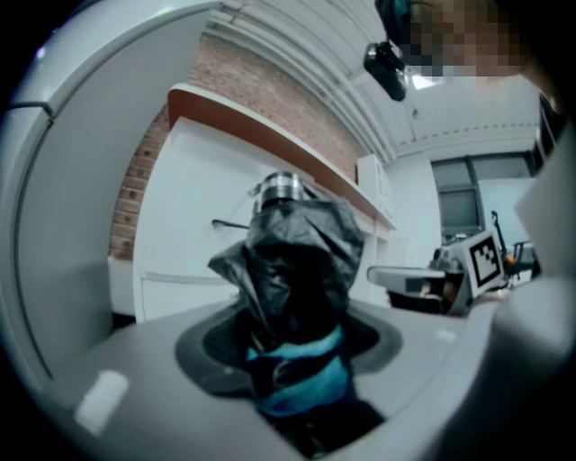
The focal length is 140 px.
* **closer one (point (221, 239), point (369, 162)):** point (221, 239)
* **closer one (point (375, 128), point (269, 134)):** point (269, 134)
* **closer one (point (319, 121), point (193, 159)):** point (193, 159)
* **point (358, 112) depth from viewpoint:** 149 centimeters
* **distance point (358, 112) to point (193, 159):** 240 centimeters
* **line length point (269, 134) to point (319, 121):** 162 centimeters
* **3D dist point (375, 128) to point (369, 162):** 86 centimeters
